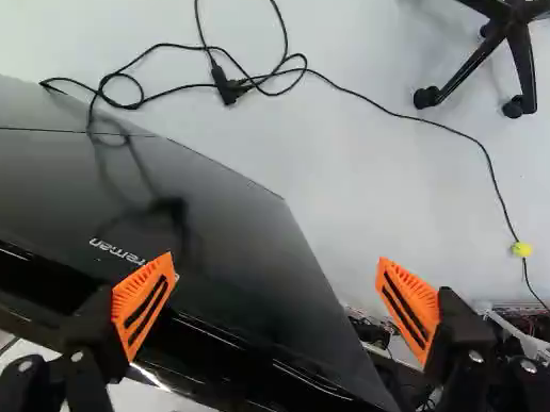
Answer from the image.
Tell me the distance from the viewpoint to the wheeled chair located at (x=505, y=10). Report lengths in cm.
roughly 73.2cm
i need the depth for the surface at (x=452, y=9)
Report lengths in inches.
roughly 34.0in
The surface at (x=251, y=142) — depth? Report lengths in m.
roughly 0.907m
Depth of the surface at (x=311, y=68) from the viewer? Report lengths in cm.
roughly 87.0cm
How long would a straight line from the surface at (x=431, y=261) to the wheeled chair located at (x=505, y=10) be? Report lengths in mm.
roughly 882mm
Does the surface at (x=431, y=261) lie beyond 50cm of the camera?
yes
